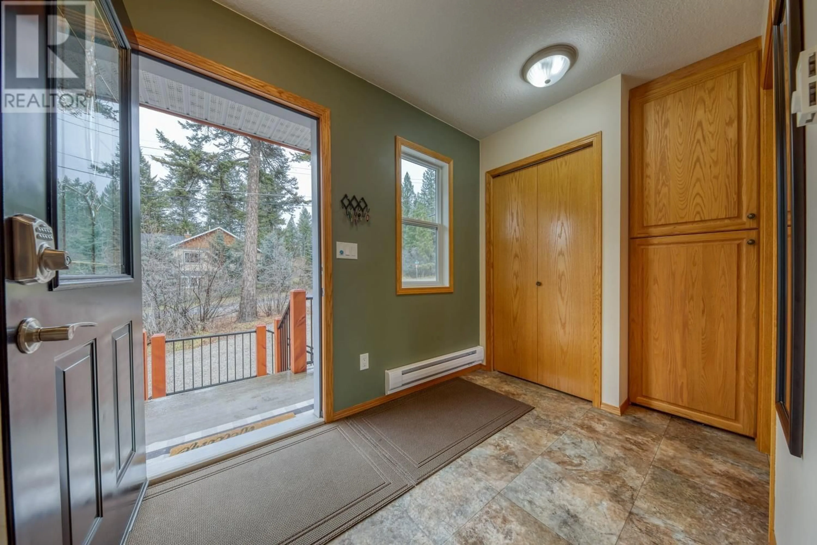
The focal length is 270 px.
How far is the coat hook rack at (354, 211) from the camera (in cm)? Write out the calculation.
Opposite edges: (354, 195), (355, 225)
Physical span ≈ 21.7 cm
Span in the image = sqrt((355 - 354)^2 + (225 - 195)^2) = 30 px
Distance = focal length * physical span / span in the image = 270 * 21.7 / 30 = 195.3 cm
